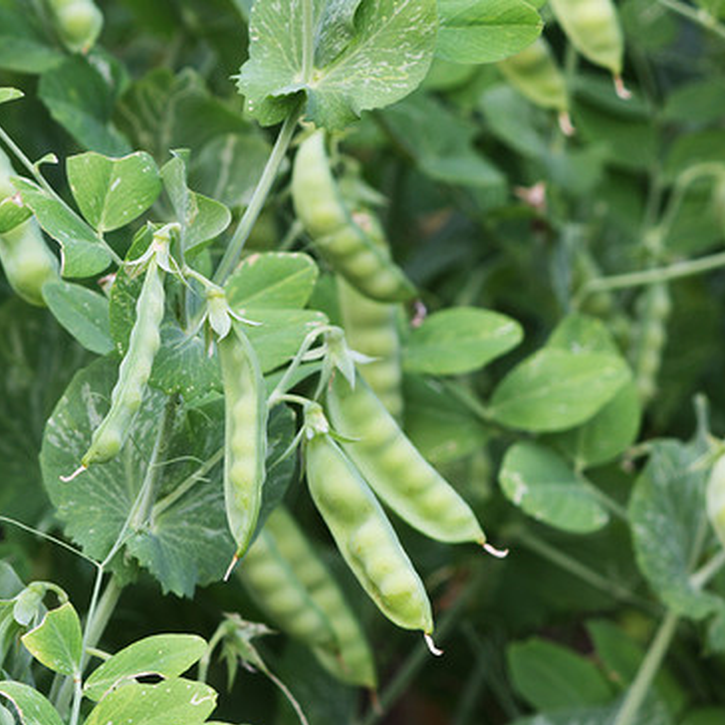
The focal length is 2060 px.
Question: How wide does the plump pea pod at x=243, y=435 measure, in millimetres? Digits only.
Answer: 11

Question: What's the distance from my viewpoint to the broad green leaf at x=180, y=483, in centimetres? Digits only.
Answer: 58.9

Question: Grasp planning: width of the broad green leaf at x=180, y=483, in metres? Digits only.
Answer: 0.068

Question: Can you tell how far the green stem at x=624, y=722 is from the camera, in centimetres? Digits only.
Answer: 75.3

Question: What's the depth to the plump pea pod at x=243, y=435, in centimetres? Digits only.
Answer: 55.0

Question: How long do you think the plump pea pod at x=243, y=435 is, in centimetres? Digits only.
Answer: 6.1

